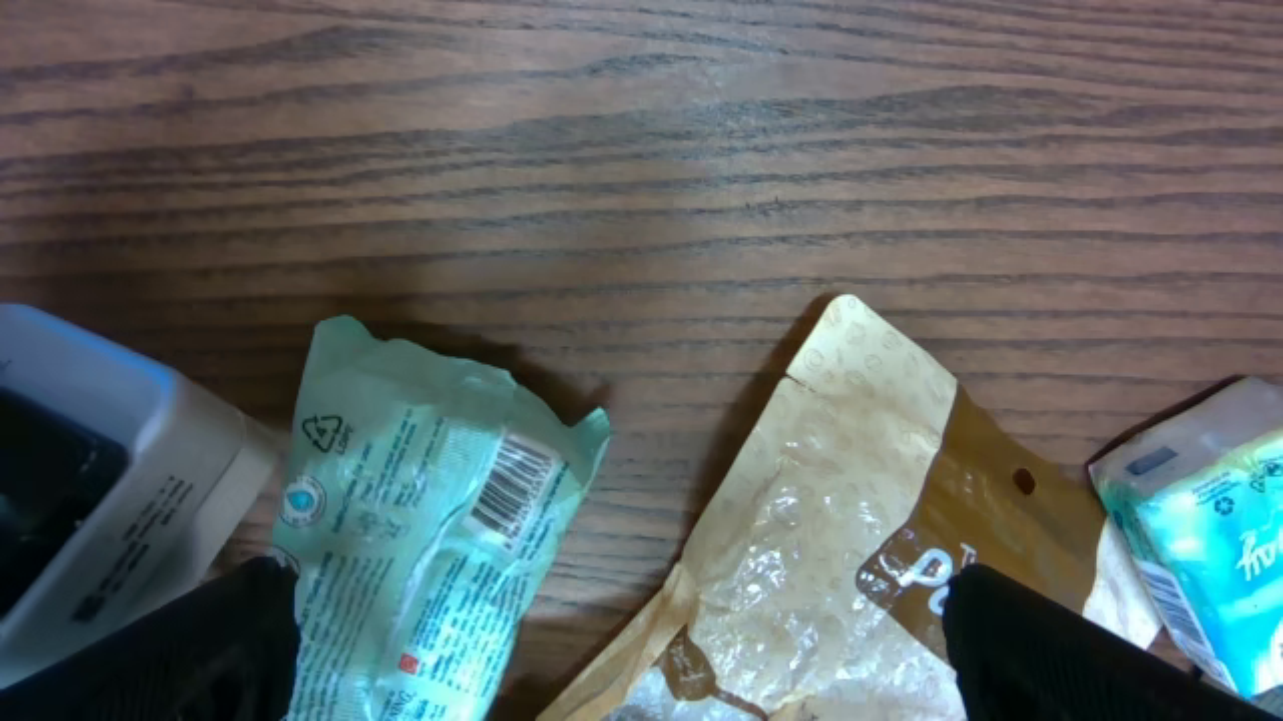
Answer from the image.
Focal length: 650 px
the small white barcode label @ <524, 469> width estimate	1.4cm
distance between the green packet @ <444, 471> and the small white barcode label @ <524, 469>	2.0cm
